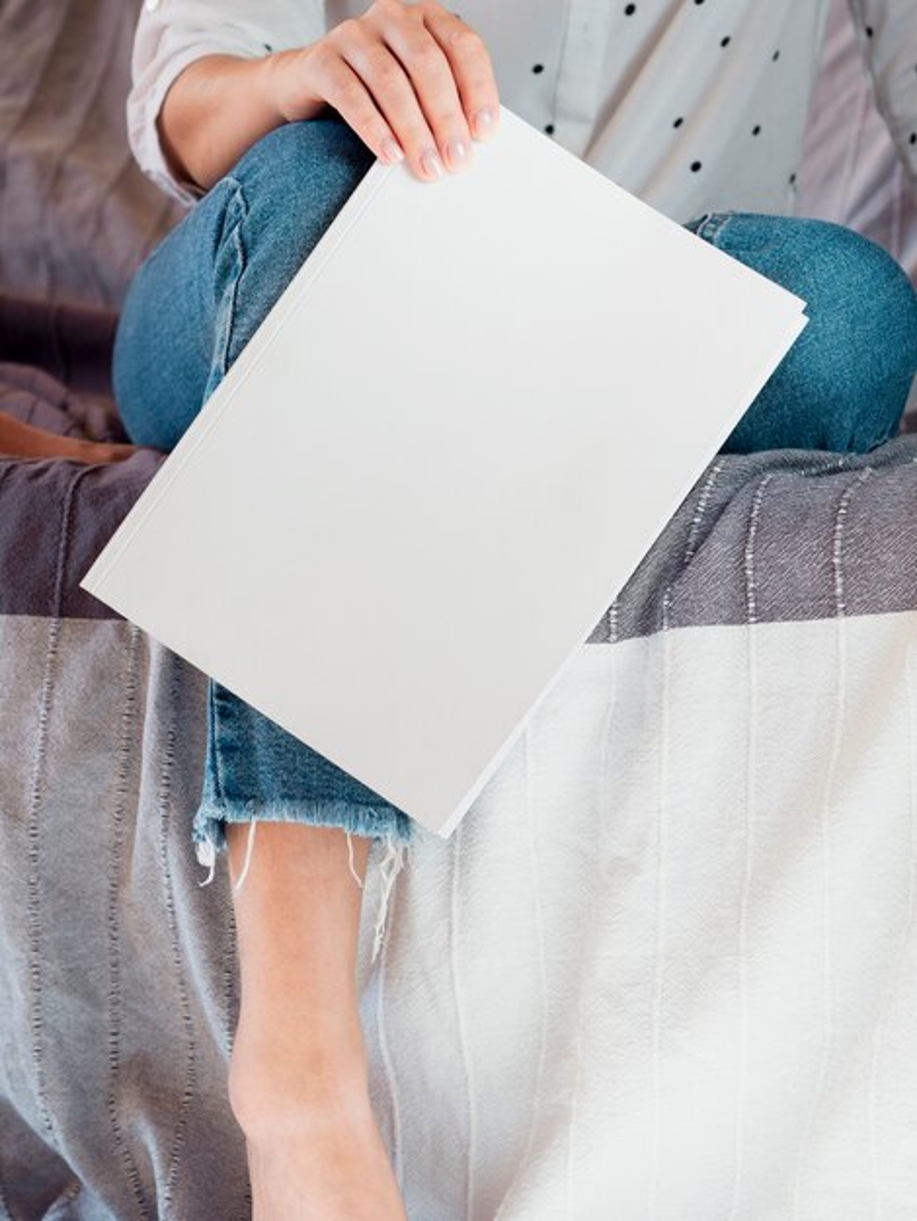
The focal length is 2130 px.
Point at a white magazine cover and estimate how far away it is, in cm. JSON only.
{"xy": [447, 459], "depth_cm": 96.9}
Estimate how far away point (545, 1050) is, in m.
1.008
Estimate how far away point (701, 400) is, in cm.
97.4
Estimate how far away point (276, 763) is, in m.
0.972
